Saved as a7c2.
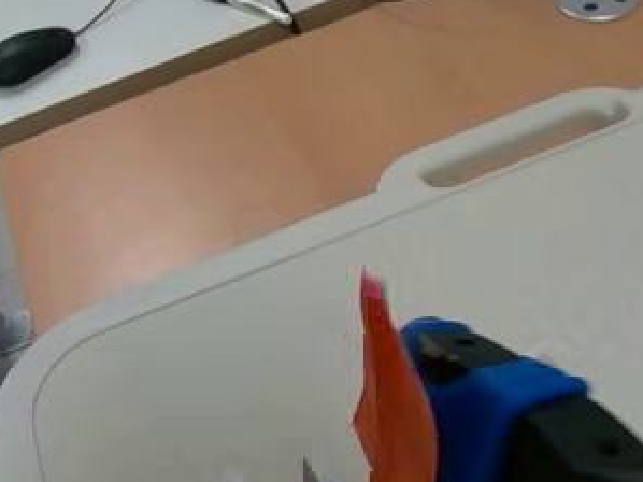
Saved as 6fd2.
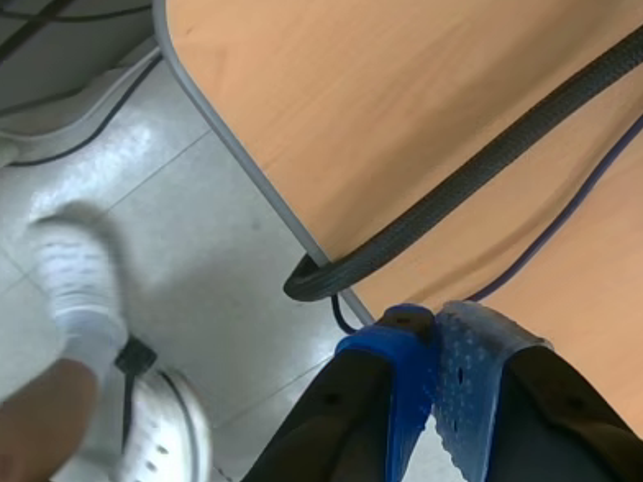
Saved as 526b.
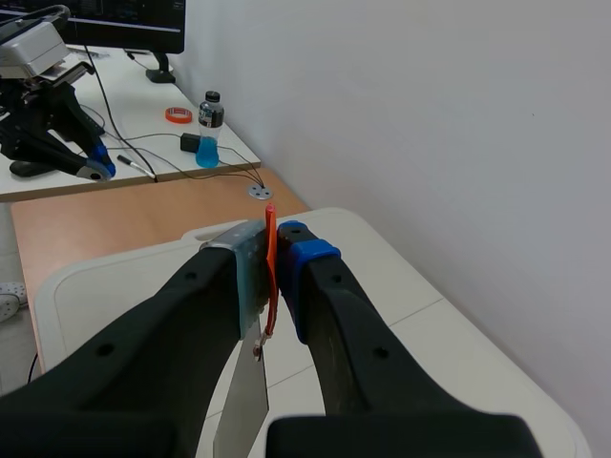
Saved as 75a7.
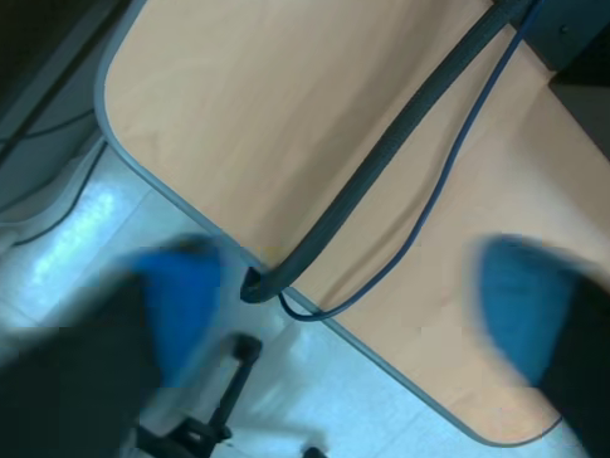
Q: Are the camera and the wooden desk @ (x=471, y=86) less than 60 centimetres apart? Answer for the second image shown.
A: Yes
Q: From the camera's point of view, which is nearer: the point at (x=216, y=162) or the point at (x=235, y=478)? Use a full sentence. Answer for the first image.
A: Of the point at (x=216, y=162) and the point at (x=235, y=478), the shallower in depth is the point at (x=235, y=478).
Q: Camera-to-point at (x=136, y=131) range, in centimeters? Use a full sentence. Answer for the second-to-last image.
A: The image puts the point at (x=136, y=131) at a depth of 117.7 centimetres.
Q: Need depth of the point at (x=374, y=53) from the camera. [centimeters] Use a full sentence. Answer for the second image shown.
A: The distance from the camera to the point at (x=374, y=53) is 33.9 centimetres.
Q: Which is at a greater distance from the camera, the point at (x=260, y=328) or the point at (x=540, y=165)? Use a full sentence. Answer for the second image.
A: Checking the point at (x=260, y=328) against the point at (x=540, y=165), the farther from the camera turns out to be the point at (x=260, y=328).
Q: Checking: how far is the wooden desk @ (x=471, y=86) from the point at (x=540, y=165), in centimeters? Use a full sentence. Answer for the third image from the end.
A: Measured point to point, the wooden desk @ (x=471, y=86) and the point at (x=540, y=165) are 5.7 centimetres apart.
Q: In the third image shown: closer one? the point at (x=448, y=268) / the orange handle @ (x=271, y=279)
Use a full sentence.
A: Between the point at (x=448, y=268) and the orange handle @ (x=271, y=279), the one closer to the camera is the orange handle @ (x=271, y=279).
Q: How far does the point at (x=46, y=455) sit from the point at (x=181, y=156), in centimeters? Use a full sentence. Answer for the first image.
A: The Euclidean distance from the point at (x=181, y=156) to the point at (x=46, y=455) measures 47.8 centimetres.
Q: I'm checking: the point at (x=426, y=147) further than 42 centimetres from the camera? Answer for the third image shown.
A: Yes
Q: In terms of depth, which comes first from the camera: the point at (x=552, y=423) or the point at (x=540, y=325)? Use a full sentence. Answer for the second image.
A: Between the point at (x=552, y=423) and the point at (x=540, y=325), the one closer to the camera is the point at (x=552, y=423).
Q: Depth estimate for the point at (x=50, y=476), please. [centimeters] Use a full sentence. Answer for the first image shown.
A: The distance between the lens and the point at (x=50, y=476) is 31.4 centimetres.
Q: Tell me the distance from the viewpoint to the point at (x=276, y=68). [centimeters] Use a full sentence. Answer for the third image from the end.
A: Seen from the camera, the point at (x=276, y=68) lies at a depth of 34.4 centimetres.
